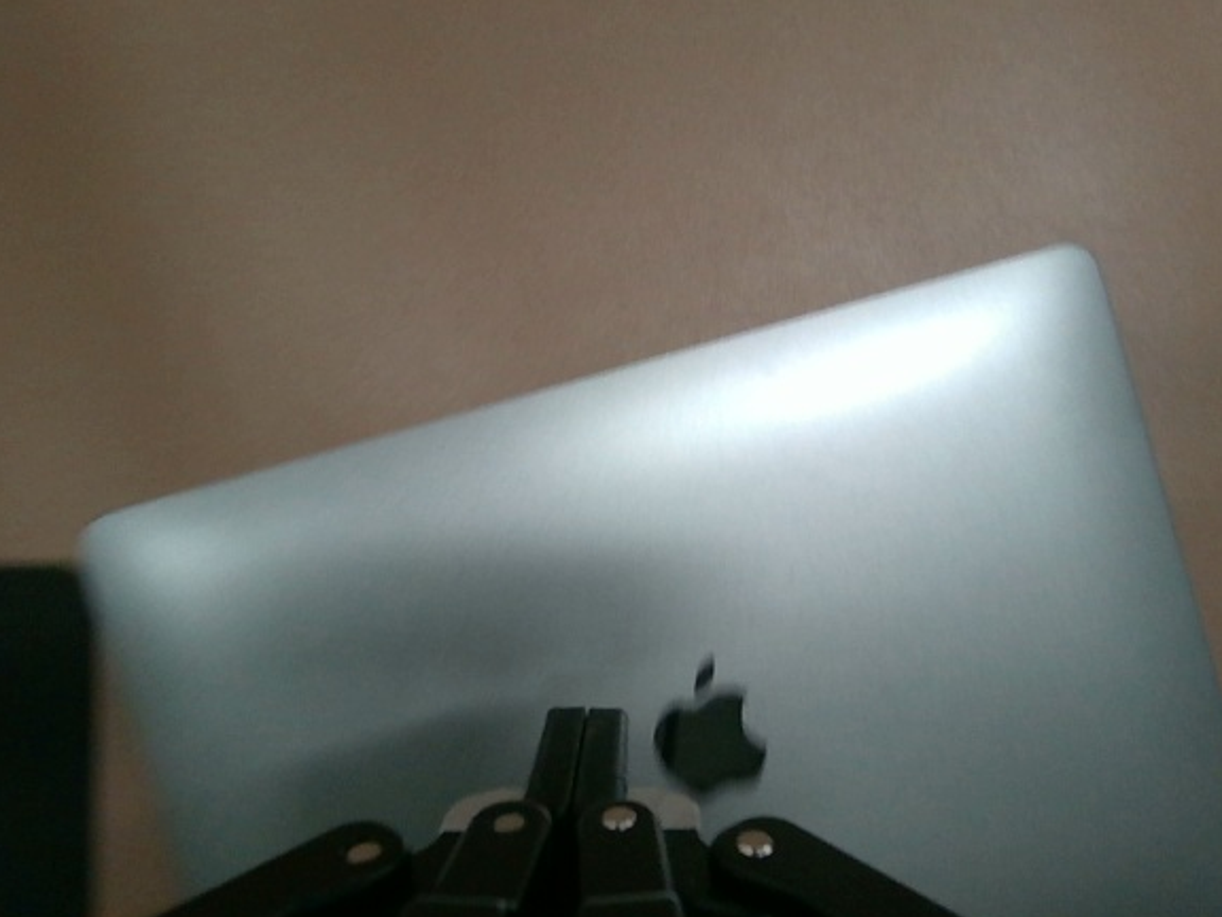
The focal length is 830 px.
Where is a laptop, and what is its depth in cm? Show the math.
Position in the image: (860, 533)
Edge pixels: (181, 861), (1185, 575)
Apparent size = √((1185 − 181)² + (861 − 575)²) = 1044 px
Actual size ≈ 30.3 cm
Distance = focal length × actual size ÷ apparent size = 830 × 30.3 ÷ 1044 = 24.1 cm
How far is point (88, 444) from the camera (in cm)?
23.5
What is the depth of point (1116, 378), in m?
0.244
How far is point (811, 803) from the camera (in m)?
0.236
